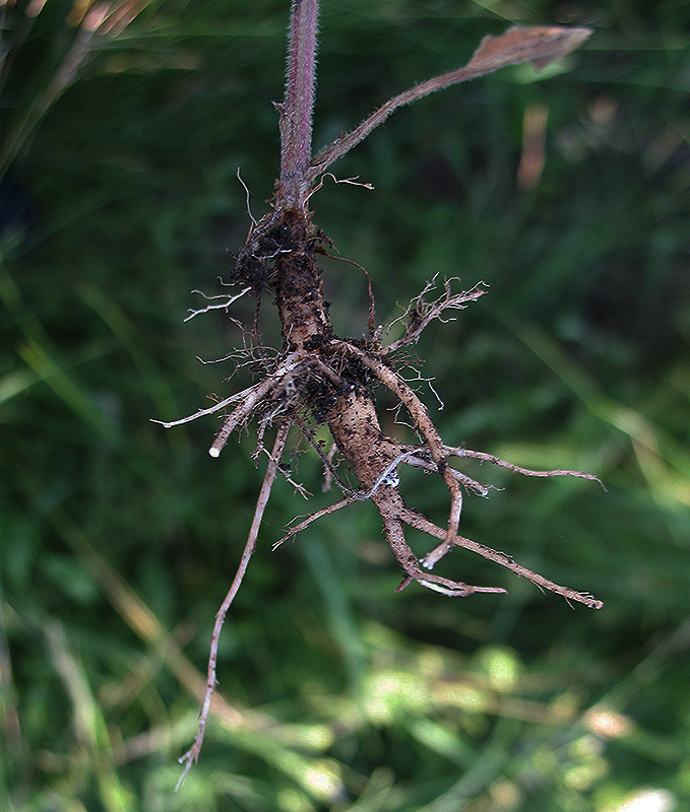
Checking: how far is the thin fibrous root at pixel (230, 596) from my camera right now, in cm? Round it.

Its depth is about 15 centimeters.

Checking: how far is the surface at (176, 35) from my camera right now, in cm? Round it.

Its depth is about 21 centimeters.

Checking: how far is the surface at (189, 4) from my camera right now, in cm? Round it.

Its depth is about 21 centimeters.

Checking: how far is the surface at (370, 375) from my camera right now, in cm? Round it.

Its depth is about 16 centimeters.

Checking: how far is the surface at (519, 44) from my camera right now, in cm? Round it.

Its depth is about 15 centimeters.

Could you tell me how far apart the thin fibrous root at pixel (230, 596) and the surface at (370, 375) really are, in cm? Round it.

Around 5 centimeters, point to point.

